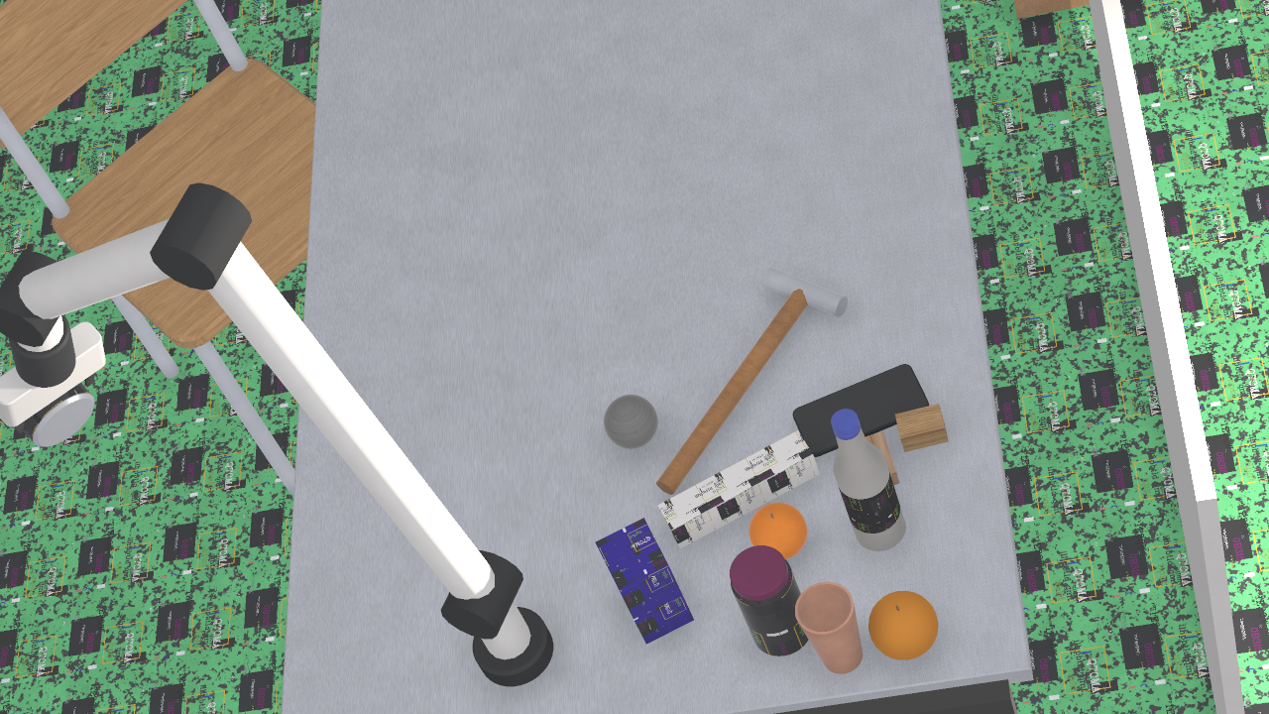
From the viewpoint of this photo, the hammer near 751,366 is 3.15 m away.
The image puts the block near 921,427 at a depth of 3.03 m.
The camera is separated from the box near 644,580 by 2.89 m.
The depth of the phone near 866,402 is 3.10 m.
The estimated depth of the spot at 800,413 from the camera is 3.11 m.
Of the spot at 729,38 and the spot at 26,299, the one with the larger depth is the spot at 729,38.
From the lens, the spot at 300,360 is about 2.55 m away.
